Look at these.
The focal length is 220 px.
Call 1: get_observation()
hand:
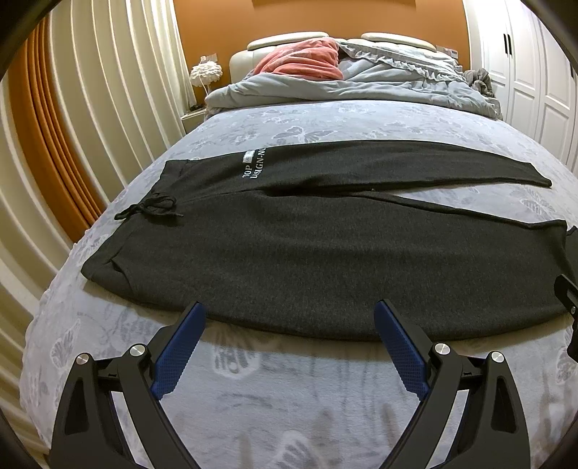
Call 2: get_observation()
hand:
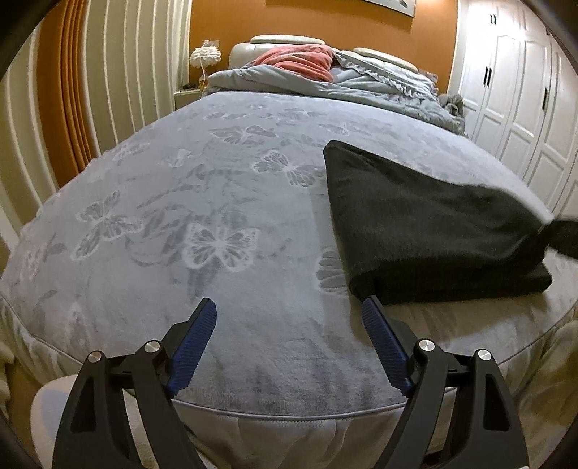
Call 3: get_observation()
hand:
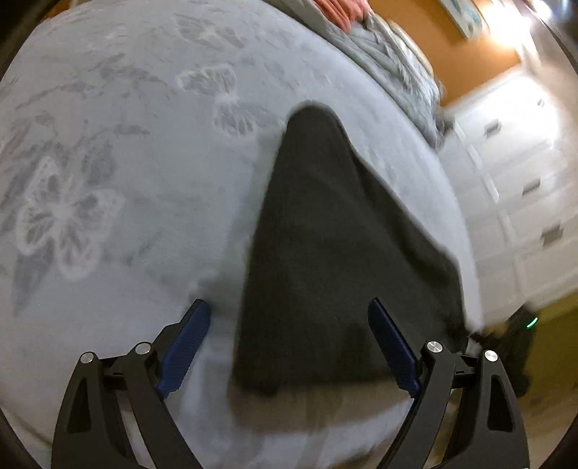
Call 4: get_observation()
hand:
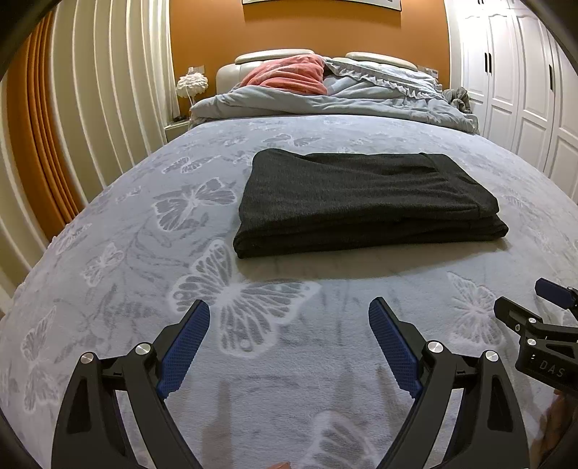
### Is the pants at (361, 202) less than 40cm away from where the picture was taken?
Yes

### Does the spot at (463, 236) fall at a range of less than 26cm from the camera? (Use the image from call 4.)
Yes

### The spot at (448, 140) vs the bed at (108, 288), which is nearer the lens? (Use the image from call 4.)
The bed at (108, 288) is nearer.

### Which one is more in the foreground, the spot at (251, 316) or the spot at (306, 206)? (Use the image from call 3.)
Pretty sure it's the spot at (251, 316).

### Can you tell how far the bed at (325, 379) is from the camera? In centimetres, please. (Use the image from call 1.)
Around 13.1cm.

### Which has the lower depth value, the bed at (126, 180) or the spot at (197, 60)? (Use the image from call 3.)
The bed at (126, 180), it seems.

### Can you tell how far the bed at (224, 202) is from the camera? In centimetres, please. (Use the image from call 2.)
Estimated at 22.7cm.

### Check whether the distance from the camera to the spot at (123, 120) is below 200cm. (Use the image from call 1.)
Yes

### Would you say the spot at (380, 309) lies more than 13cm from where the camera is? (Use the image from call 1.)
No

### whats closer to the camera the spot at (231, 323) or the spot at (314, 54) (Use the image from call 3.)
That would be the spot at (231, 323).

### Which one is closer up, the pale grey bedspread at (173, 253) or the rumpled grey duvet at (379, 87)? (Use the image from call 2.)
The pale grey bedspread is closest.

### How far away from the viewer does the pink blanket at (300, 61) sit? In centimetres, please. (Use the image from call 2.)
Estimated at 100.2cm.

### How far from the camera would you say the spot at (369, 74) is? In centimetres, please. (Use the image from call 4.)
It's about 104.6cm away.

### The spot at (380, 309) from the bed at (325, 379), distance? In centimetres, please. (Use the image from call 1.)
Somewhere around 7.1cm.

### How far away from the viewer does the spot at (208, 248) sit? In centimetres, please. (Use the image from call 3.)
Roughly 11.4cm.

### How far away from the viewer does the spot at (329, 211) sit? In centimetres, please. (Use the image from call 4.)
Close to 17.1cm.

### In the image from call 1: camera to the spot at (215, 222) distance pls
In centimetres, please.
Close to 26.6cm.

